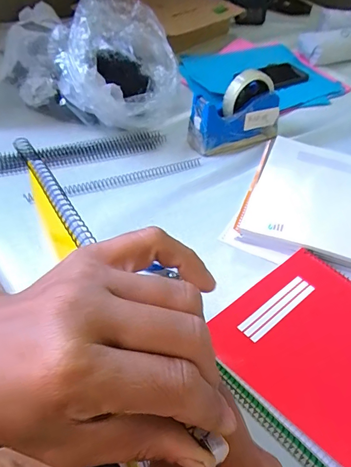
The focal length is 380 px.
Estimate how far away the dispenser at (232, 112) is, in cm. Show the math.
Edges: (190, 114), (279, 113)
Real size ~ 15.1 cm
Size in the image = sqrt((279 - 190)**2 + (114 - 113)**2) = 89 px
Depth = focal length * real size / size in the image = 380 * 15.1 / 89 = 64.5 cm
